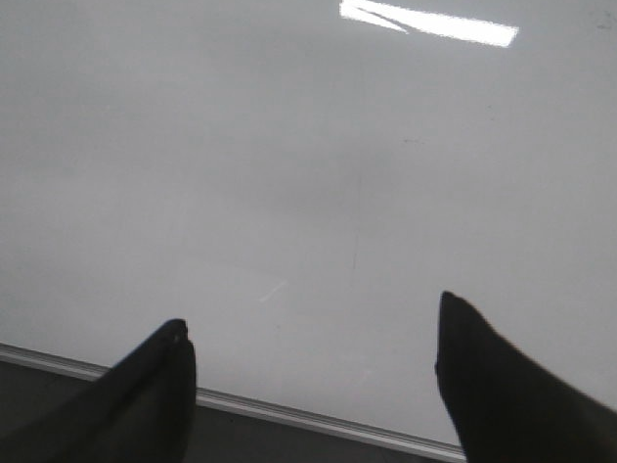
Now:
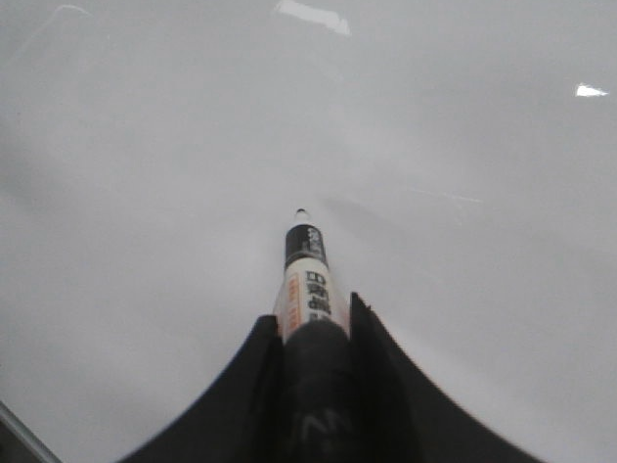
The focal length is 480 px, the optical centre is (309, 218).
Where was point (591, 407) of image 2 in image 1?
[200, 50]
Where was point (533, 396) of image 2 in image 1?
[170, 57]
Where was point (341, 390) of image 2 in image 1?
on the gripper
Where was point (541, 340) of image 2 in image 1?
[161, 15]
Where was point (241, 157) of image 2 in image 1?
out of view
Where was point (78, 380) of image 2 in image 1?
out of view
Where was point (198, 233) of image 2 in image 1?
out of view
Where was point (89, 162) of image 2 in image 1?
out of view
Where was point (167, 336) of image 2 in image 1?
out of view
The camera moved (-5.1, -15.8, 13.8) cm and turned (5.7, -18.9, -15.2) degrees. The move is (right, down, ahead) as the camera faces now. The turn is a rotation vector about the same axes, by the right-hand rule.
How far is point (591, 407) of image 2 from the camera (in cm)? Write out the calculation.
Same point in image 1: (200, 50)
Lens distortion: small
With the camera's turn undone = (200, 50) rotated by (-5.7, 18.9, 15.2) degrees = (399, 101)
Shift in y = 101 - 407 = -306 px
Pixels from centre = 101 - 218 = -117 px
Depth = (focal length · move down - pixels from centre · move ahead) / shift = (480 · (-15.8) - (-117) · 13.8) / (-306) = (-7584 - (-1614.6)) / (-306) = -5969.4 / (-306) = 19.5 cm
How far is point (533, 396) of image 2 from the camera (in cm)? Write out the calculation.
Same point in image 1: (170, 57)
Lens distortion: small
With the camera's turn undone = (170, 57) rotated by (-5.7, 18.9, 15.2) degrees = (370, 103)
Shift in y = 103 - 396 = -293 px
Pixels from centre = 103 - 218 = -115 px
Depth = (focal length · move down - pixels from centre · move ahead) / shift = (480 · (-15.8) - (-115) · 13.8) / (-293) = (-7584 - (-1587)) / (-293) = -5997 / (-293) = 20.5 cm
